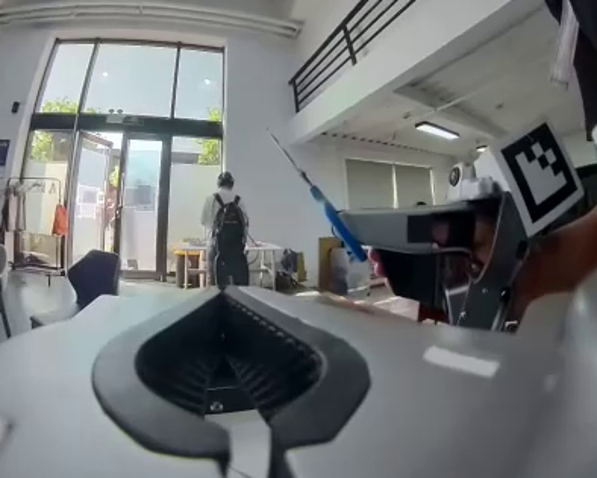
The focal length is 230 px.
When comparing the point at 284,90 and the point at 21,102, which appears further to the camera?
the point at 284,90

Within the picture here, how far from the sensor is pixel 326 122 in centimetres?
310.2

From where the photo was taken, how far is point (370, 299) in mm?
4135

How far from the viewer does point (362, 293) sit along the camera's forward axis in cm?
438.5

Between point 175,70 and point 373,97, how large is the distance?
135.20 inches

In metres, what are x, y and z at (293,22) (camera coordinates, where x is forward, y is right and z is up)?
(3.326, 0.218, 4.190)

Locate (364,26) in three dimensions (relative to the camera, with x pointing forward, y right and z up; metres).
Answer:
(2.249, 1.084, 2.602)

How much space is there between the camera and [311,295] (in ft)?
12.341

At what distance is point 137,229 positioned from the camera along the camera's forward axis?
303.4 cm

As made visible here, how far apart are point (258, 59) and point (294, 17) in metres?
1.228

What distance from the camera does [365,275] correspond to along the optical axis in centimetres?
439.6

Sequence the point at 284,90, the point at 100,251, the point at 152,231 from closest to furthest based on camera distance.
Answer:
the point at 100,251
the point at 152,231
the point at 284,90

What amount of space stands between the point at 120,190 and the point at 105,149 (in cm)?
75.3

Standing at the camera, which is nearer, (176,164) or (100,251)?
(100,251)

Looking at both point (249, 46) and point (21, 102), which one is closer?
point (21, 102)

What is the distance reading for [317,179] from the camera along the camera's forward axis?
14.409 feet

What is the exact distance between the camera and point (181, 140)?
3180 mm

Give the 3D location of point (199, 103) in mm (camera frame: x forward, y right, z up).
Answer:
(3255, -1657, 2351)

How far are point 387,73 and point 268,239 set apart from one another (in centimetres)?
296.0

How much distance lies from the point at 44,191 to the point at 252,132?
3659 mm

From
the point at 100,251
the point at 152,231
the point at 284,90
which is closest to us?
the point at 100,251

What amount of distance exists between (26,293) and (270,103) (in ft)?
15.937

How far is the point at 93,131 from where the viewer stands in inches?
92.91
